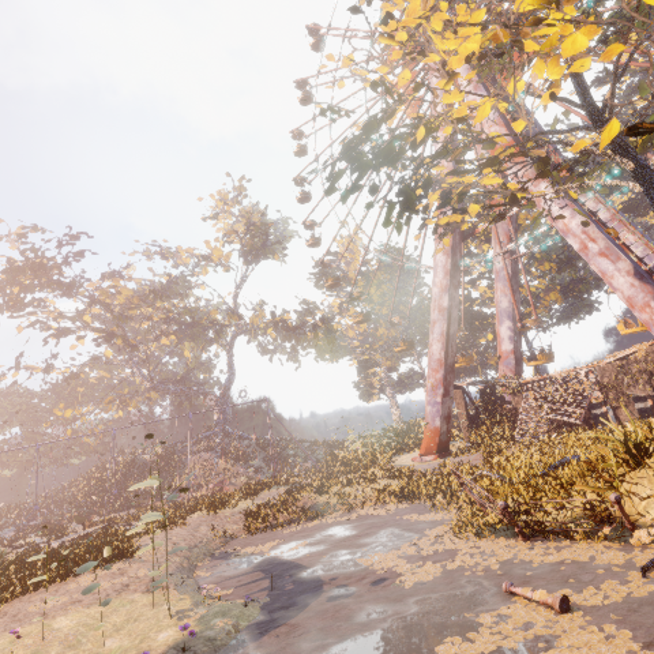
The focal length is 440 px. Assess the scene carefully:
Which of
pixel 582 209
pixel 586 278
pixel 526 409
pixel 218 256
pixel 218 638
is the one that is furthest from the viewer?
pixel 218 256

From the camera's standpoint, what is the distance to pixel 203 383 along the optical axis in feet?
180

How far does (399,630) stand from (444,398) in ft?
68.1

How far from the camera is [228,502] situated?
67.7ft

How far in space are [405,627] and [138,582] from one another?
22.5 feet

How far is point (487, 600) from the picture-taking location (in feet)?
22.8

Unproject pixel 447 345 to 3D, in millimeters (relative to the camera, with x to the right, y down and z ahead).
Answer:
(7276, 984, 26404)

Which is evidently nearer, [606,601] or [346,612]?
[606,601]

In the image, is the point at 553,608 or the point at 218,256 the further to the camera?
the point at 218,256

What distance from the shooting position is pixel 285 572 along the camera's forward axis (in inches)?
418

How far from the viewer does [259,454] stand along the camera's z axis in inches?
1730

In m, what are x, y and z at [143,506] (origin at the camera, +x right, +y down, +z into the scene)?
(-13.26, 12.78, 32.99)

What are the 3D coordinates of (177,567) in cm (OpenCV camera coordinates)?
(-392, 625, 1212)

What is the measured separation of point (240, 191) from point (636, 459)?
2175 inches

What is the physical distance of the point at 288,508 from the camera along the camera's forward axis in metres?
17.5

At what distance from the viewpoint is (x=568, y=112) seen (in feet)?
48.6

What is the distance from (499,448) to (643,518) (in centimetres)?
1384

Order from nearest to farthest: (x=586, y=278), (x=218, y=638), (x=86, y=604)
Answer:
(x=218, y=638)
(x=86, y=604)
(x=586, y=278)

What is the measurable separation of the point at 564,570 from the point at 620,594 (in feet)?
4.22

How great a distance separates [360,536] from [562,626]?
24.9 feet

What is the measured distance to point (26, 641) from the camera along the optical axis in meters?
7.83

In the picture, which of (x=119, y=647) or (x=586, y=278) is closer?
(x=119, y=647)

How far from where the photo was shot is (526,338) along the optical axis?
39.7 m
